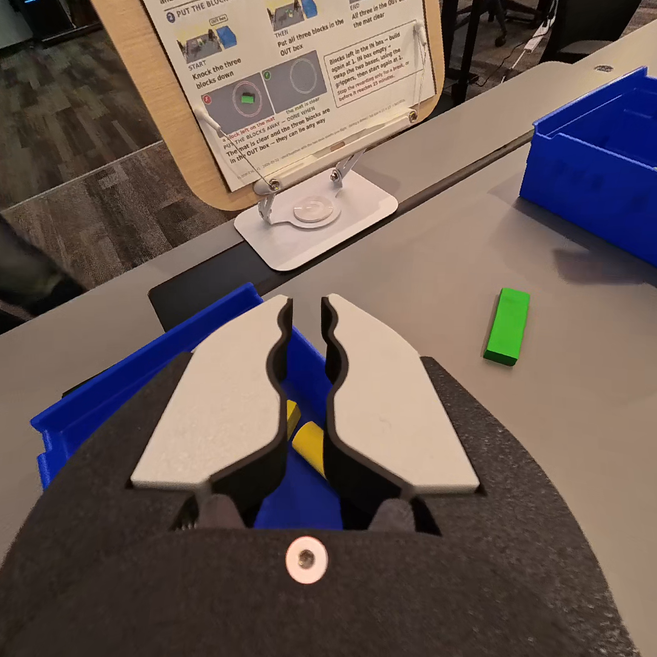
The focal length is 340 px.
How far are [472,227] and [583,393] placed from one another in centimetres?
25.2

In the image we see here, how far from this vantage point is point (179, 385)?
8.3 centimetres

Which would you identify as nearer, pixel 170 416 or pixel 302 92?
pixel 170 416

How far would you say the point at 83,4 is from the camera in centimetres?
428.2

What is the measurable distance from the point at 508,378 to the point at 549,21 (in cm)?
286.0

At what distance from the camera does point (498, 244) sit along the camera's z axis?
0.461 meters

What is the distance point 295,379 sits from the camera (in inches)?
13.90

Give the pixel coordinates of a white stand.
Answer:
(318, 216)

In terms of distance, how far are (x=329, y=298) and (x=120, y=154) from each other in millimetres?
2931

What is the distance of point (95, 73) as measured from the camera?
139.32 inches

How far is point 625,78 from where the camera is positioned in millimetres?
469

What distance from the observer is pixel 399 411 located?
0.080 meters

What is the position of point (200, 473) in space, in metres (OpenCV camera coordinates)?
(-0.024, 0.027, 0.064)

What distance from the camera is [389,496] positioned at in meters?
0.067

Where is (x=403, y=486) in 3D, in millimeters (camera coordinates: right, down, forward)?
(14, 29, 65)

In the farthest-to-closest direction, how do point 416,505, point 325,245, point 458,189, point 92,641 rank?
point 458,189
point 325,245
point 416,505
point 92,641

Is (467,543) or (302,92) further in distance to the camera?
(302,92)

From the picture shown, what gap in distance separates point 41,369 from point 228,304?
29.5 centimetres
